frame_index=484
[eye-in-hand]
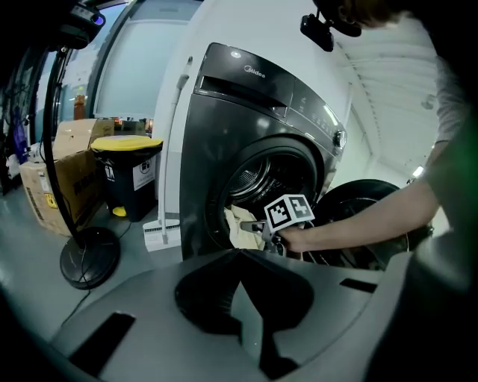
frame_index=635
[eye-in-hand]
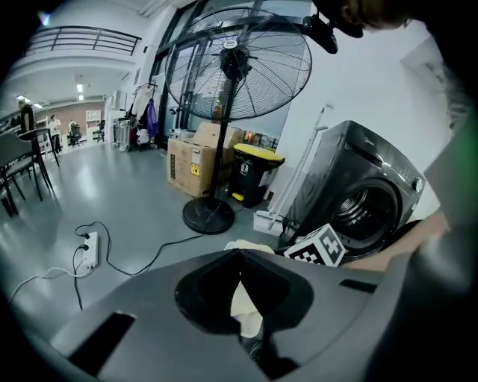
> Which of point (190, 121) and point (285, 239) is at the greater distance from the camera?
Point (190, 121)
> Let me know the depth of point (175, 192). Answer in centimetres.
103.4 cm
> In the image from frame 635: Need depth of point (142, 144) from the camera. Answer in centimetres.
194.7 cm
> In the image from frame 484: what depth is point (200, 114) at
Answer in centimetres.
18.2 cm
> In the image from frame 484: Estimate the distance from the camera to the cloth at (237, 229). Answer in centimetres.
37.2 cm
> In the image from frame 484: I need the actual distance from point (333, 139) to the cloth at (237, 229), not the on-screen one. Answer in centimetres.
46.9 cm
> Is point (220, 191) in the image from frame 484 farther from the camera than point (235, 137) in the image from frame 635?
No
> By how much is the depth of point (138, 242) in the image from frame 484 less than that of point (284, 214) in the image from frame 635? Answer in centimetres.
57.6 cm
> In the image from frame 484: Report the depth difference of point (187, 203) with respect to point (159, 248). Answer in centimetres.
-28.3 cm
